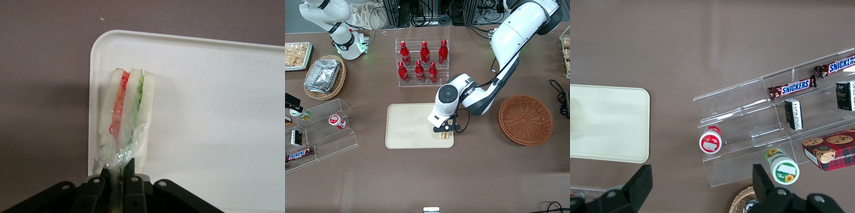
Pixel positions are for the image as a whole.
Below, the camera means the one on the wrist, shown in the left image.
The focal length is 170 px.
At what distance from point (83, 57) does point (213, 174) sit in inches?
10.09

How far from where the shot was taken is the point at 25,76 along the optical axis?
229 mm

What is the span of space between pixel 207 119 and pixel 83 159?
0.192 metres

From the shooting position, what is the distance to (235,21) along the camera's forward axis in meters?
0.222

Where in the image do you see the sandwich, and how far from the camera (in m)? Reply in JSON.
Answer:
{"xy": [130, 116], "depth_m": 0.145}

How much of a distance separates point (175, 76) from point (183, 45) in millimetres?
42

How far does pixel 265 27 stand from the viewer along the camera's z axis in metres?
0.225

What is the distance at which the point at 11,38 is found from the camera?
0.220m

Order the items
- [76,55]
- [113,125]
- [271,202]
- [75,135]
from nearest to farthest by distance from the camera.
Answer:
[113,125]
[76,55]
[75,135]
[271,202]

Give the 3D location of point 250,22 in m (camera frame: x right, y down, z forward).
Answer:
(0.139, -0.112, 0.223)

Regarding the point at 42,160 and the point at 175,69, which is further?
the point at 42,160

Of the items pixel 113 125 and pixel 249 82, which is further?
pixel 249 82

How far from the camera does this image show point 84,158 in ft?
0.839

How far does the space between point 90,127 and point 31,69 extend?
0.362 feet

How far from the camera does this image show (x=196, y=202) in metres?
0.094

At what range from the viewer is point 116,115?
0.478ft

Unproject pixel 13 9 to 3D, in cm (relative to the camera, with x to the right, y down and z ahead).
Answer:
(-16.0, -12.3, 21.3)

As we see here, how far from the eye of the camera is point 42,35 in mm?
220

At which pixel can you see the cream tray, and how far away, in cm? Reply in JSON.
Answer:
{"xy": [213, 111], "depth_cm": 24.4}
